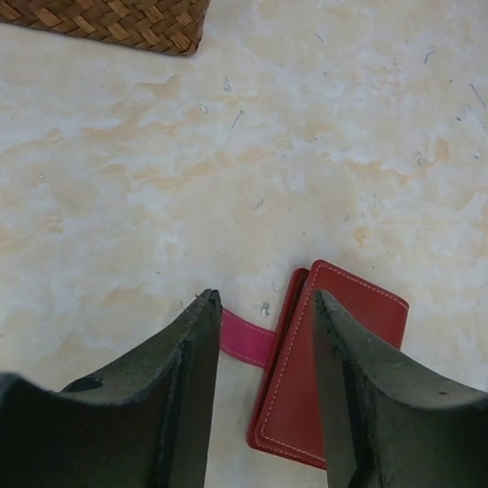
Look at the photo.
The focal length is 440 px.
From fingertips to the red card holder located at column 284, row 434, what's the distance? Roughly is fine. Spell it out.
eleven centimetres
